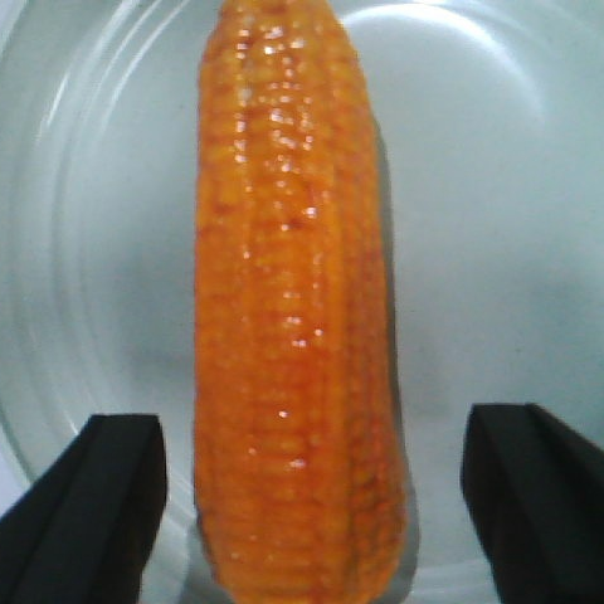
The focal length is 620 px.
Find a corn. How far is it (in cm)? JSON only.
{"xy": [298, 464], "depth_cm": 11.3}
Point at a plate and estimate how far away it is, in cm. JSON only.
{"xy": [542, 125], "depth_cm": 13.7}
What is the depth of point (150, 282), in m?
0.16
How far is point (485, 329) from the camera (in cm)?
14.1
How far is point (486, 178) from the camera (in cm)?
14.1
